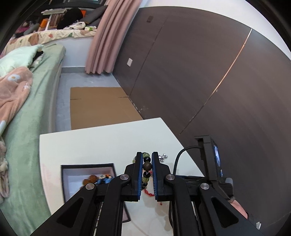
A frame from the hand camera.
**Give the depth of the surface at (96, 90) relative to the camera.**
Roughly 1.168 meters

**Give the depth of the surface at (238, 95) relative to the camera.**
Roughly 0.451 meters

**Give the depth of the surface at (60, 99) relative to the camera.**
Roughly 0.848 meters

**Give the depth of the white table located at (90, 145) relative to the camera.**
Roughly 0.262 meters

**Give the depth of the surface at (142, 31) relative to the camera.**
Roughly 0.945 meters

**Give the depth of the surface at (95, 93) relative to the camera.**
Roughly 1.122 meters

